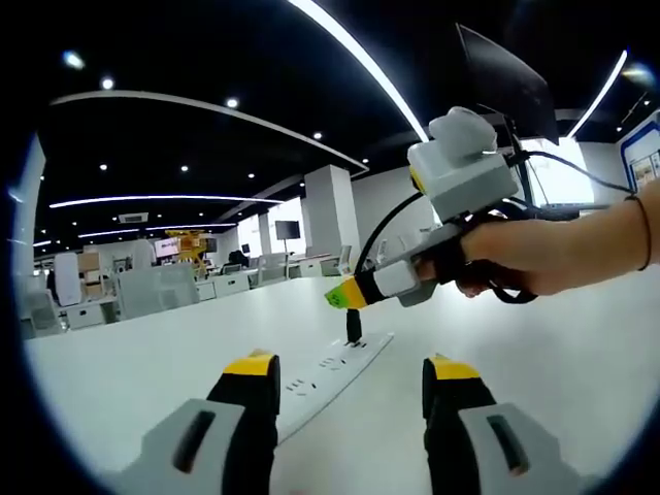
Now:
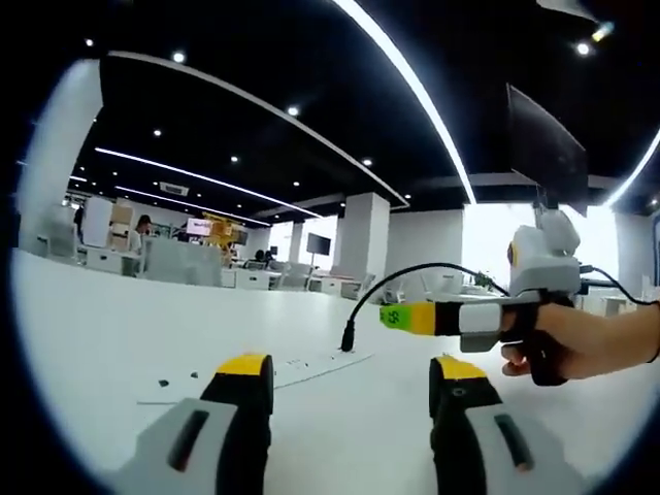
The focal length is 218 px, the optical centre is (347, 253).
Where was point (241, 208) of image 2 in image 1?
[204, 216]
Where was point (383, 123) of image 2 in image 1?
[326, 94]
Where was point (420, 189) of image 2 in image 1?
[376, 151]
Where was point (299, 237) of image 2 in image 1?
[267, 228]
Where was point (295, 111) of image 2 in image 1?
[234, 103]
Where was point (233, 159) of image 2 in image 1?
[183, 169]
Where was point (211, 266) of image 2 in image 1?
[187, 283]
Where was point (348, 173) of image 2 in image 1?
[301, 152]
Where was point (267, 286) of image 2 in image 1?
[248, 285]
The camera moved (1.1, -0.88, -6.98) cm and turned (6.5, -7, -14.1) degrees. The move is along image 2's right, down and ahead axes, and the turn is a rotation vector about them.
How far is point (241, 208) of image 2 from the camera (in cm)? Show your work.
In image 1: (204, 216)
Lens distortion: too large to triangulate
Depth by eye ≈ 551.4 cm
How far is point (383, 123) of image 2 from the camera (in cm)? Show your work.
In image 1: (326, 94)
Lens distortion: too large to triangulate
Depth by eye ≈ 253.3 cm
